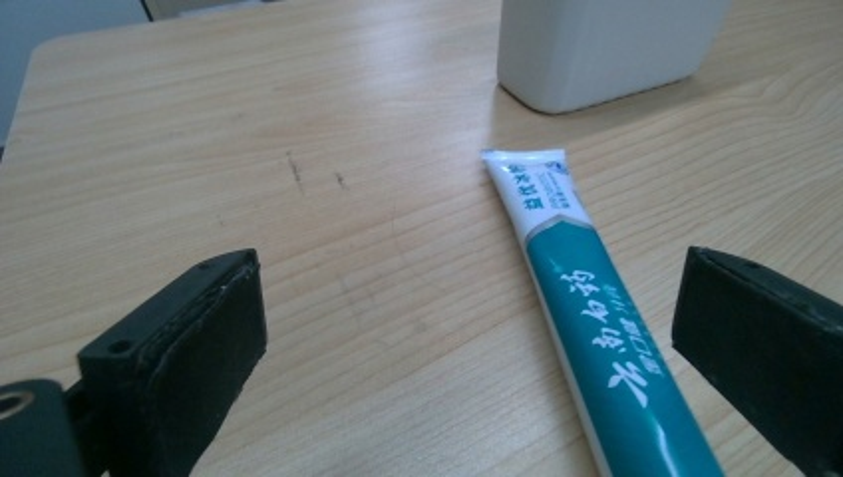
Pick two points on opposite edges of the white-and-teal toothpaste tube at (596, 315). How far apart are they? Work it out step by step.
Physical span ≈ 3.3 cm
Edges: (553, 337), (632, 298)
Span in the image = sqrt((632 - 553)^2 + (337 - 298)^2) = 88 px
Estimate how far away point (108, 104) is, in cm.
29.5
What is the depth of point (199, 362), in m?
0.067
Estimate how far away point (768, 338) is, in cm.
6.8
